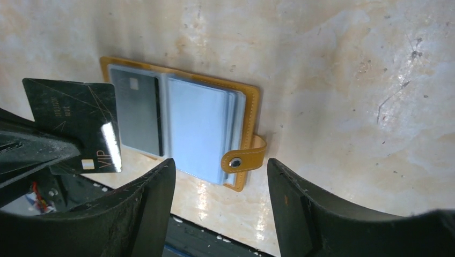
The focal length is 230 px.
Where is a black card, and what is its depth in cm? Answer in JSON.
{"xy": [71, 105], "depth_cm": 16.5}
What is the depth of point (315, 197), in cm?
8.4
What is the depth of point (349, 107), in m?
0.158
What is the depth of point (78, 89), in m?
0.160
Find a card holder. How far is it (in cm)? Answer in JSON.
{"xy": [242, 160], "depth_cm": 17.7}
